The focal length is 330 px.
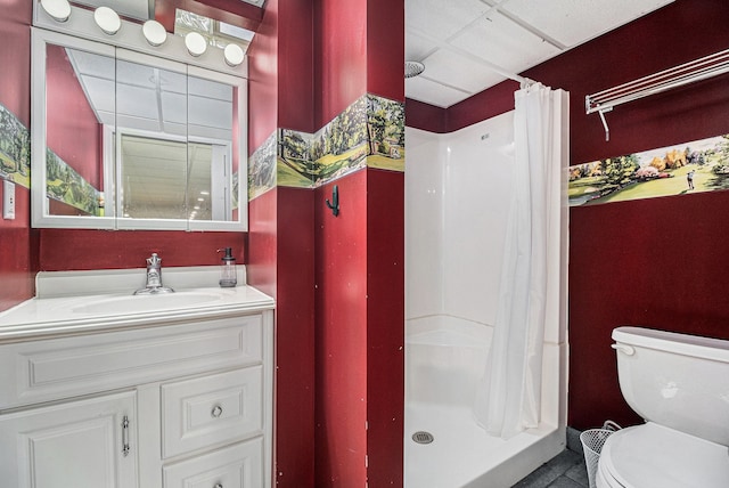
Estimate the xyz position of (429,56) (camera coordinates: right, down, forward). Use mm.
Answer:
(371, -1062, 1854)

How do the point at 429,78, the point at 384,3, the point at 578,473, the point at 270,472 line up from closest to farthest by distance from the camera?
1. the point at 384,3
2. the point at 270,472
3. the point at 578,473
4. the point at 429,78

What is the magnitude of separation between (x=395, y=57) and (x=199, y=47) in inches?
43.9

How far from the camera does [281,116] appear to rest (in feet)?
4.32

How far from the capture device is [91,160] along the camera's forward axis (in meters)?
1.50

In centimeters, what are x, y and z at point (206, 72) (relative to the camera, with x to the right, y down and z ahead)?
(-81, -88, 167)

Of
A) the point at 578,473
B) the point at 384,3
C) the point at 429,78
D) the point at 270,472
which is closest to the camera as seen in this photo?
the point at 384,3

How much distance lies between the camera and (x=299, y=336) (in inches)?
52.6

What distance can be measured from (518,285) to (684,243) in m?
0.69

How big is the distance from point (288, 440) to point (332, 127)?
1247 millimetres

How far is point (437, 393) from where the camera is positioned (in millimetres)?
2156

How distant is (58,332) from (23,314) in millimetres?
245

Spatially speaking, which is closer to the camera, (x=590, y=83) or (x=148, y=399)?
(x=148, y=399)

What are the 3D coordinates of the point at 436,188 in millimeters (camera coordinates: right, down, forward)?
(576, -440, 2602)

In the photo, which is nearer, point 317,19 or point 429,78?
point 317,19

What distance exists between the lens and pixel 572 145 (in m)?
1.82

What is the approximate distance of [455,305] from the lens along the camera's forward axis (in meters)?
2.50

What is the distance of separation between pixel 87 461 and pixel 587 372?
218 centimetres

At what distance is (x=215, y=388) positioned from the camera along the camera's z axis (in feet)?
3.93

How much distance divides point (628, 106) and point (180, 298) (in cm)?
233

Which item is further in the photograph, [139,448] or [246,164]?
[246,164]

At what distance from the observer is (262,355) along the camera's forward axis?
1283 mm

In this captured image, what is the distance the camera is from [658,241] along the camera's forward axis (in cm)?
150
